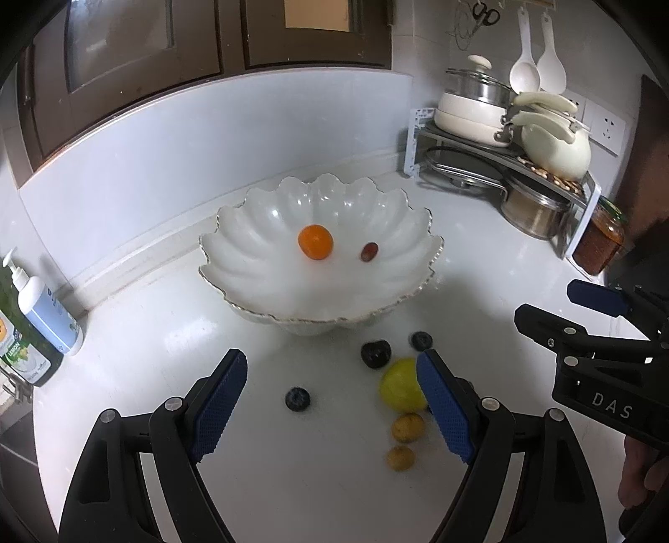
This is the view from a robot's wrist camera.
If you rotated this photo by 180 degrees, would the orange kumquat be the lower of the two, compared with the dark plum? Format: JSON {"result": "yes"}
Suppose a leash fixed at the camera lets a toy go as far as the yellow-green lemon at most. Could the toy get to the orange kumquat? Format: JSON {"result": "no"}
